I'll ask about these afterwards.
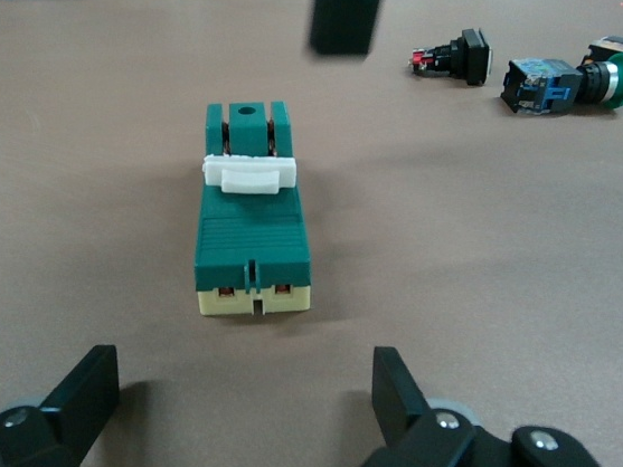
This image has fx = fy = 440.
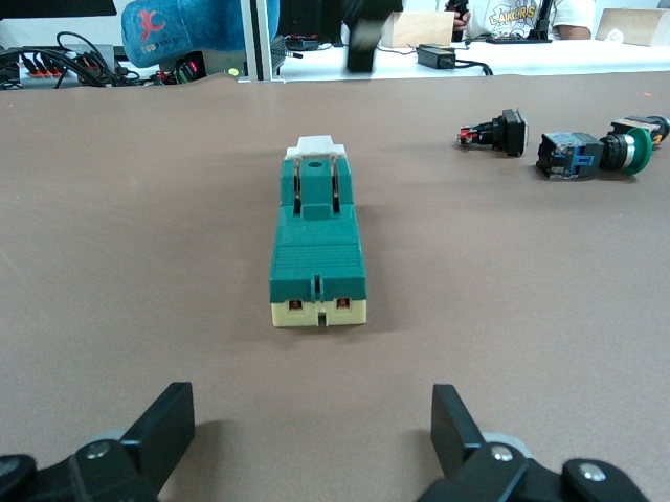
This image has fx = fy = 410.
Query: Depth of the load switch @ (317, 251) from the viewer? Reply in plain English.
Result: The estimated depth of the load switch @ (317, 251) from the camera is 193 mm.
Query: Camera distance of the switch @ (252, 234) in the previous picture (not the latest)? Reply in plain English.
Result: Looking through the camera, the switch @ (252, 234) in the previous picture (not the latest) is about 168 mm away.
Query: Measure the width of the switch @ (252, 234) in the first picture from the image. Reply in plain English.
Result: The breadth of the switch @ (252, 234) in the first picture is about 42 mm.
